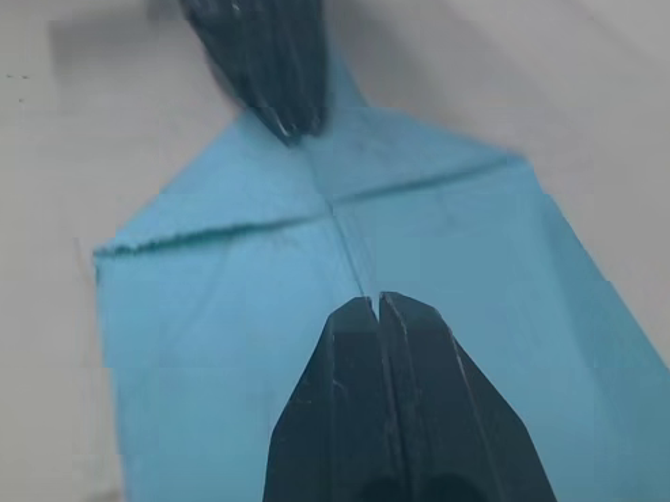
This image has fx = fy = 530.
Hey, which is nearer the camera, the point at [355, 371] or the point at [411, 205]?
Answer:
The point at [355, 371]
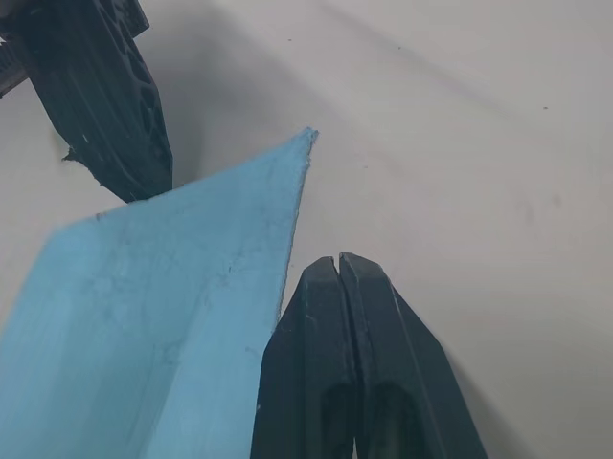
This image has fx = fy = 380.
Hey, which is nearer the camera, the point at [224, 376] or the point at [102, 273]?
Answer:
The point at [224, 376]
